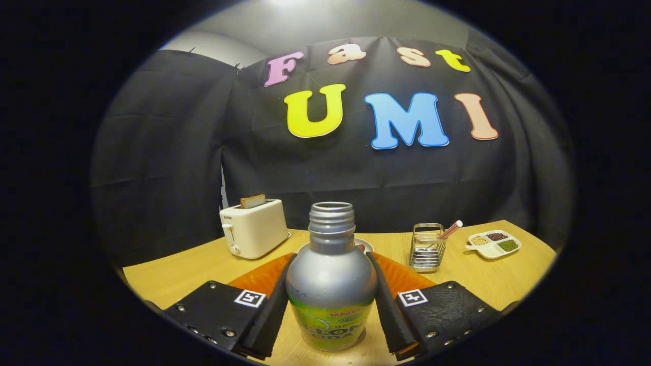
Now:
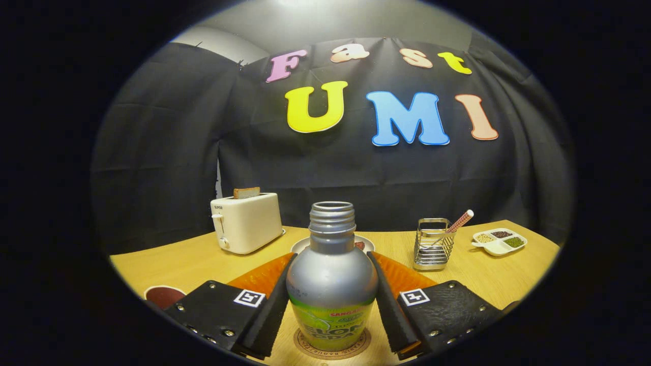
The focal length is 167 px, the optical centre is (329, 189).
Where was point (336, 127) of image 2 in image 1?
[336, 131]
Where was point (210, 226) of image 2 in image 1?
[219, 233]
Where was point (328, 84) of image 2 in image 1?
[326, 88]
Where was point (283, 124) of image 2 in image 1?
[284, 129]
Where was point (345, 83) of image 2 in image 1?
[342, 86]
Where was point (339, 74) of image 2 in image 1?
[337, 77]
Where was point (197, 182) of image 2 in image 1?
[202, 190]
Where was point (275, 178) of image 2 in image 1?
[279, 183]
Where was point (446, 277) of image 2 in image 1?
[442, 279]
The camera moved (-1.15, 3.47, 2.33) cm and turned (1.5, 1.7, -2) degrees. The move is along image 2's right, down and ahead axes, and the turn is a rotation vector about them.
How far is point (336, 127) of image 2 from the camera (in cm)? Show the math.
In image 1: (336, 131)
Lens distortion: too large to triangulate
Depth by eye ≈ 64.2 cm
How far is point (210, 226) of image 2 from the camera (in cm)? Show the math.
In image 1: (219, 233)
Lens distortion: too large to triangulate
Depth by eye ≈ 84.5 cm
